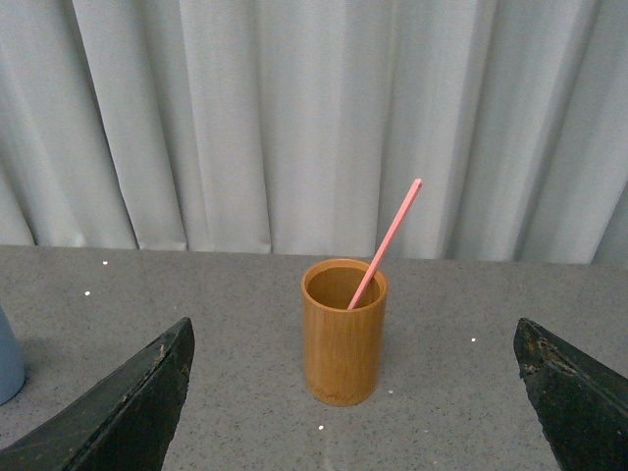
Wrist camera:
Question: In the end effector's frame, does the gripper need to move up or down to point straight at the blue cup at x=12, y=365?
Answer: down

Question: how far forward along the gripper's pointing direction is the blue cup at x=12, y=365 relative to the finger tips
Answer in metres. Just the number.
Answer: 0.204

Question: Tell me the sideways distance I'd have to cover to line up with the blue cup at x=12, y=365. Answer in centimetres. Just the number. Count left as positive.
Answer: 32.0

